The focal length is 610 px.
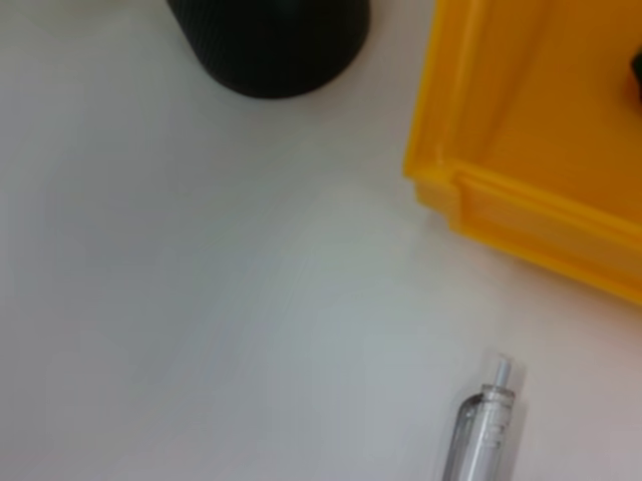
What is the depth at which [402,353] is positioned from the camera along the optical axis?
21.5cm

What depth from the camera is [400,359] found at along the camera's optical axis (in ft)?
0.703

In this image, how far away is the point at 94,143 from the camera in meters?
0.262

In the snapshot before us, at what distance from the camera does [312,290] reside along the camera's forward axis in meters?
0.227

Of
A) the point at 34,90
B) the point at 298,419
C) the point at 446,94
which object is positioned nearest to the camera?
the point at 446,94

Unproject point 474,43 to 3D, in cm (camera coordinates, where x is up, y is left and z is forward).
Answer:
(5.1, -3.7, 15.6)

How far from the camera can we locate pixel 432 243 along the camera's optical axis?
0.228 metres

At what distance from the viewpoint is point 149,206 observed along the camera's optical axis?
0.814ft

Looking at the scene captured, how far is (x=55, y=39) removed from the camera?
0.932 feet

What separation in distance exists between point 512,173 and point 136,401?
16.2 centimetres

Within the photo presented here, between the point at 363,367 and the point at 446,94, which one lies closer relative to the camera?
the point at 446,94

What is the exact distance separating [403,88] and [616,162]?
8.6 cm

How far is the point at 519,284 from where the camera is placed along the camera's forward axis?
0.716ft

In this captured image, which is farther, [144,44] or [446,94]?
[144,44]

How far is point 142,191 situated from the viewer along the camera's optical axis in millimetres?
251

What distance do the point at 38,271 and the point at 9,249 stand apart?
17 millimetres

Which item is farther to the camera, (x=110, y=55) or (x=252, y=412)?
(x=110, y=55)

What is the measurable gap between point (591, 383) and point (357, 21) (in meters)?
0.161

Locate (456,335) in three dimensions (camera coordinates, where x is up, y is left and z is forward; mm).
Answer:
(-33, -46, 215)

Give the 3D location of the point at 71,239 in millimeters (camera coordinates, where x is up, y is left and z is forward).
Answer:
(1, 103, 247)

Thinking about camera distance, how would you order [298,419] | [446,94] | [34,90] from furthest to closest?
[34,90]
[298,419]
[446,94]

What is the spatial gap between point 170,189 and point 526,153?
0.464 feet

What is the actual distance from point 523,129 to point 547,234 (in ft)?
0.236
